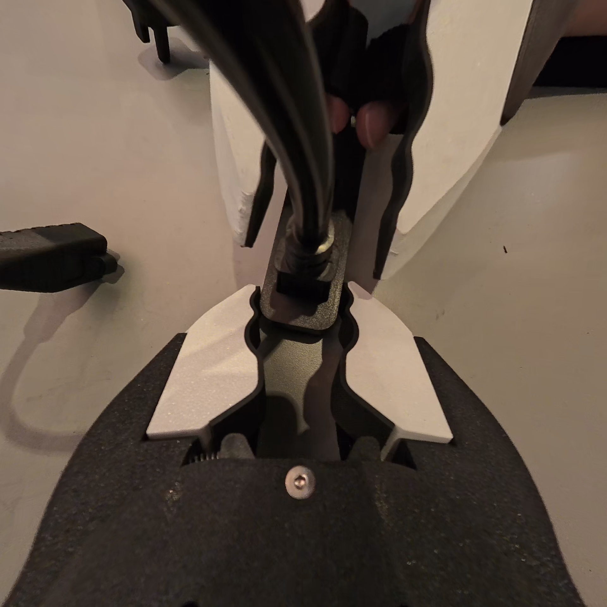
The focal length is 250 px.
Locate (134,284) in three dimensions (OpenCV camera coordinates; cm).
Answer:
(-9.8, -1.1, 14.8)

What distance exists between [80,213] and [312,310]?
158 mm

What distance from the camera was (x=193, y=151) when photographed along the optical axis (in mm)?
169

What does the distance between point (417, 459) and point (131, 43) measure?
305 mm

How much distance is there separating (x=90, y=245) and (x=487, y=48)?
0.175 m

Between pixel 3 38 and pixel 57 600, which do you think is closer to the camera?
pixel 57 600

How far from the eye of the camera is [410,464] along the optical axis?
0.058 m

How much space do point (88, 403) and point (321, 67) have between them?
0.609 feet

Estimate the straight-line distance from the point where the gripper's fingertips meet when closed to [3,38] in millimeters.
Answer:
293

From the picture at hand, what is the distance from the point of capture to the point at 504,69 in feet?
0.231

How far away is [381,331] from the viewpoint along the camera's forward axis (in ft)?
0.311

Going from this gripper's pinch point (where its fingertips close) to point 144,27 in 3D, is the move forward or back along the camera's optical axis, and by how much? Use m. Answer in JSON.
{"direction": "forward", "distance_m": 0.021}

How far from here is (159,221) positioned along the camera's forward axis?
0.515 ft

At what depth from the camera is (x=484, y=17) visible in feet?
0.222

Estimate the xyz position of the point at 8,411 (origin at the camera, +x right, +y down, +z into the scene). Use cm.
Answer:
(-15.2, 5.6, 13.2)

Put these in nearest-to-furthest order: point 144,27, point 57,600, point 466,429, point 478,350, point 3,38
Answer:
point 57,600
point 466,429
point 478,350
point 144,27
point 3,38

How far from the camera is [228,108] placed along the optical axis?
78 mm

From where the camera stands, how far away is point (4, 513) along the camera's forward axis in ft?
0.398

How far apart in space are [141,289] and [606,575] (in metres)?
0.271

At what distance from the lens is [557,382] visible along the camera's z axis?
0.451 ft

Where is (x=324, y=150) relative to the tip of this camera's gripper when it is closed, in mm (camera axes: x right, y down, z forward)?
(4, -17, -101)

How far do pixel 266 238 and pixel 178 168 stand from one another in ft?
0.252

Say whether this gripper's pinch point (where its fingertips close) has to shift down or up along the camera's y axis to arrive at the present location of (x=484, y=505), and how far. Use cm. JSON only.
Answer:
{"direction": "down", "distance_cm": 4.8}

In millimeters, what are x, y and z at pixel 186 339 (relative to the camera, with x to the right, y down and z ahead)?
(-41, 13, 89)

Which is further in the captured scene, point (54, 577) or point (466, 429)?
point (466, 429)

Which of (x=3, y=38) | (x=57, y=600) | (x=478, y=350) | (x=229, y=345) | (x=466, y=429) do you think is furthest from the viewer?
(x=3, y=38)

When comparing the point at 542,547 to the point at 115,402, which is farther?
the point at 115,402
